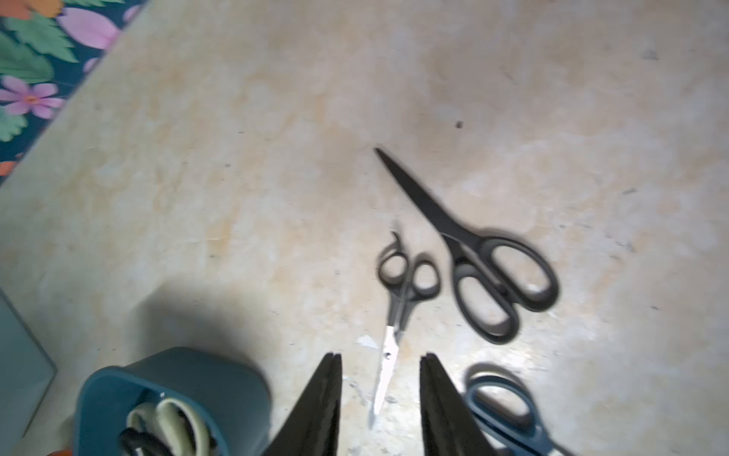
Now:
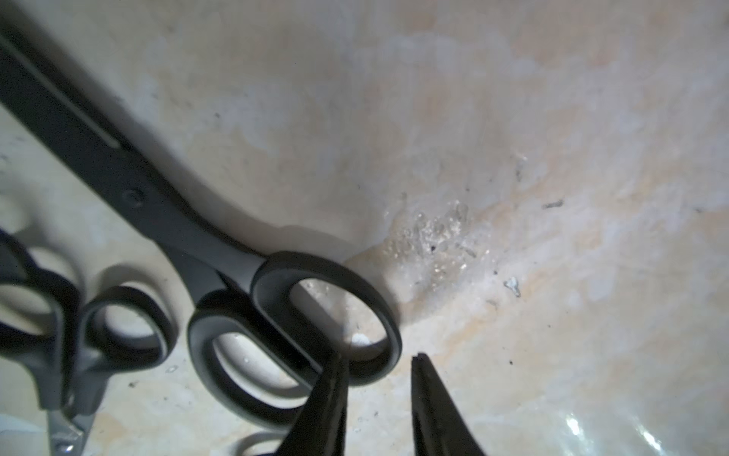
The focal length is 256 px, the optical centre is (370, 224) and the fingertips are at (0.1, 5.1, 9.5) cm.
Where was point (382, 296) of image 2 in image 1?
[540, 256]
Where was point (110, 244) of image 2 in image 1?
[421, 243]
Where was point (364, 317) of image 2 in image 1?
[532, 270]
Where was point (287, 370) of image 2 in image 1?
[498, 298]
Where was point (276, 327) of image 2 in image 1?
[488, 274]
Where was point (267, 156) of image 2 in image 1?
[477, 198]
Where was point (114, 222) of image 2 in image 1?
[424, 232]
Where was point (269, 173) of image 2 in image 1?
[478, 203]
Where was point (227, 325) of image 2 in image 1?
[469, 272]
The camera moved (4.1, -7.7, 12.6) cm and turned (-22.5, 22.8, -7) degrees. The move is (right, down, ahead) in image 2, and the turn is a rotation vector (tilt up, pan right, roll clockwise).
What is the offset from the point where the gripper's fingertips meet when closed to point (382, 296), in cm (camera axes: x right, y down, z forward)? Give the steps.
Match in image 1: (540, 256)
Lens distortion: small
Corrected for the turn = (540, 256) rotated by (22.5, -22.8, 7) degrees = (421, 168)
Shift in y = 168 − 296 = -128 px
Pixels from centre = 168 − 224 = -56 px
Depth = (focal length × move down − pixels from centre × move ahead) ÷ shift = (256 × (-7.7) − (-56) × 12.6) ÷ (-128) = (-1971.2 − (-705.6)) ÷ (-128) = -1265.6 ÷ (-128) = 9.9 cm
Right of the camera ≈ 0.5 cm
Down from the camera ≈ 2.6 cm
Offset = (right, down, depth) − fingertips = (0.5, 2.6, 9.9) − (0.1, 5.1, 9.5) = (0.4, -2.5, 0.4) cm
Is that point where the fingertips would close? no
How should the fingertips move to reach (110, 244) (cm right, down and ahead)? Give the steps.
Match in image 1: (421, 243)
Lens distortion: small
Corrected for the turn = (421, 243) rotated by (22.5, -22.8, 7) degrees = (320, 138)
Shift in x = 320 − 110 = 210 px
Pixels from centre = 320 − 370 = -50 px
Depth = (focal length × move right − pixels from centre × move ahead) ÷ shift = (256 × 4.1 − (-50) × 12.6) ÷ 210 = (1049.6 − (-630)) ÷ 210 = 1679.6 ÷ 210 = 8.0 cm
Right of the camera = (x − centre x) × depth ÷ focal length = (110 − 370) × 8.0 ÷ 256 = -8.1 cm
Down from the camera = (y − centre y) × depth ÷ focal length = (244 − 224) × 8.0 ÷ 256 = 0.6 cm
Offset = (right, down, depth) − fingertips = (-8.1, 0.6, 8.0) − (0.1, 5.1, 9.5) = (-8.2, -4.5, -1.5) cm
Is that point where the fingertips would close? no
